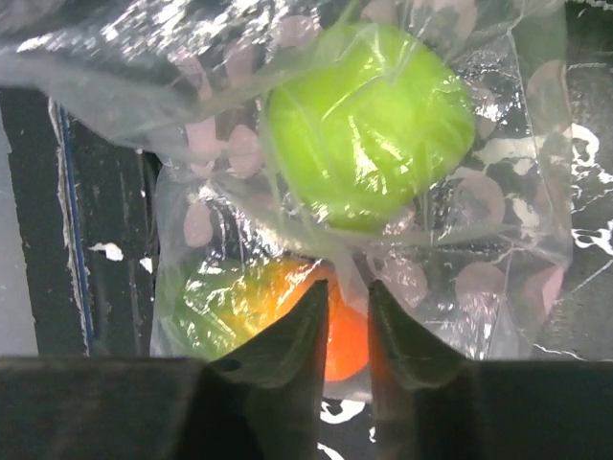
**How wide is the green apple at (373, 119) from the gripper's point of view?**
~0.074 m.

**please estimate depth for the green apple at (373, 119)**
~0.150 m.

